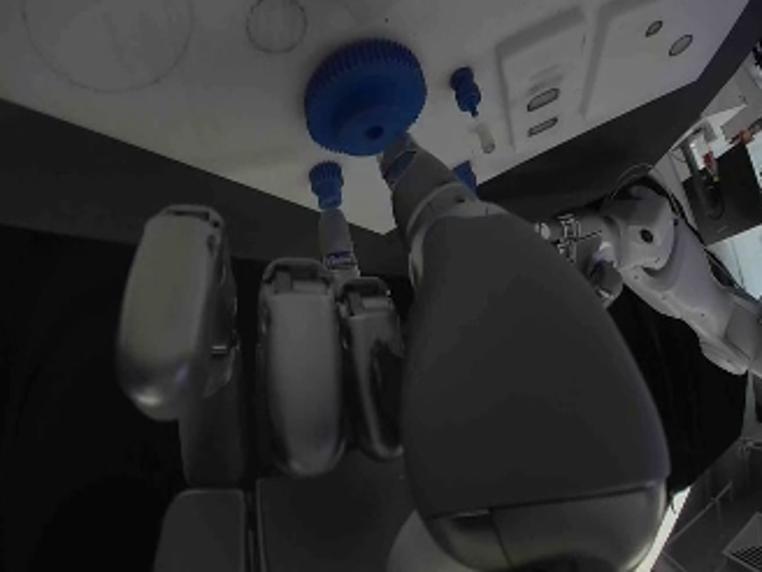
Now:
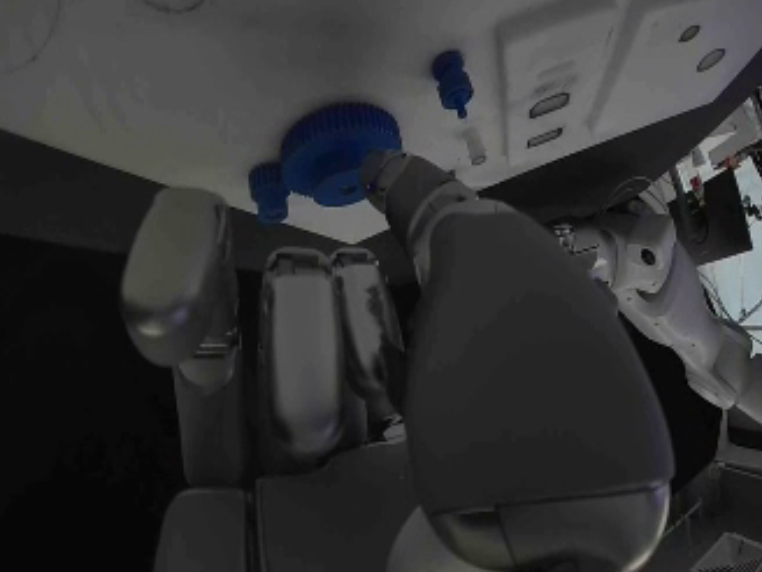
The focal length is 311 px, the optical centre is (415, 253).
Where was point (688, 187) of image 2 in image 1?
[702, 164]
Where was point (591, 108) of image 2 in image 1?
[581, 98]
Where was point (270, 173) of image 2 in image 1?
[328, 170]
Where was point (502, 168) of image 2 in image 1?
[510, 156]
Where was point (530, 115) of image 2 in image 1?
[528, 109]
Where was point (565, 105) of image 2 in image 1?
[556, 99]
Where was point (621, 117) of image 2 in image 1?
[609, 103]
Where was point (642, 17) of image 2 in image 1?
[608, 24]
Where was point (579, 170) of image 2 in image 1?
[581, 154]
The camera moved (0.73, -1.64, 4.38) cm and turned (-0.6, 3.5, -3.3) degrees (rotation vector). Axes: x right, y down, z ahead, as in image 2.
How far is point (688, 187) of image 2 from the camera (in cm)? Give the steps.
Match in image 1: (702, 164)
Lens distortion: too large to triangulate
Depth ~ 121.4 cm
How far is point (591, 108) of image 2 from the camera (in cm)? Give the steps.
Match in image 1: (581, 98)
Lens distortion: too large to triangulate
Depth ~ 18.0 cm
